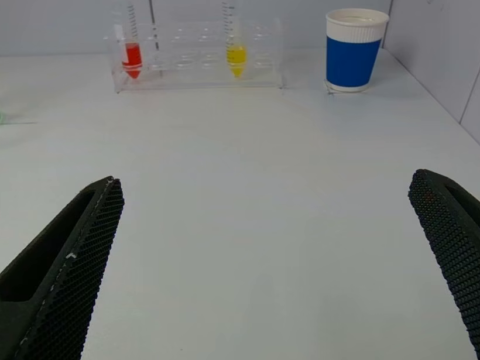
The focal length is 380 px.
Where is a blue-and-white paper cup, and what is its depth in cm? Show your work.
Pixel: (355, 30)
Opposite edges: (326, 50), (378, 50)
Span in pixels = 378 - 326 = 52 px
Actual span ≈ 6.2 cm
Distance = focal length * actual span / span in pixels = 380 * 6.2 / 52 = 45.3 cm
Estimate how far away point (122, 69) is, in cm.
52.6
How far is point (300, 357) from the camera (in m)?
0.221
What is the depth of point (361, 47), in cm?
45.9
